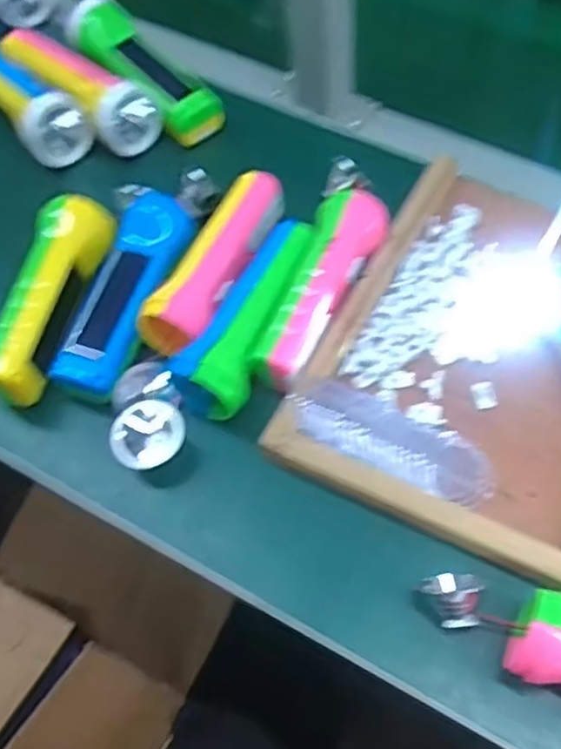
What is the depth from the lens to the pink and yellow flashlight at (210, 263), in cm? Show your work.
Edge pixels: (276, 177), (150, 348)
Real span parallel to the image plane ≈ 15.6 cm
Apparent span = √((276 - 150)² + (348 - 177)²) = 212 px
Focal length ≈ 670 px
Distance = focal length × real span / apparent span = 670 × 15.6 / 212 = 49.3 cm
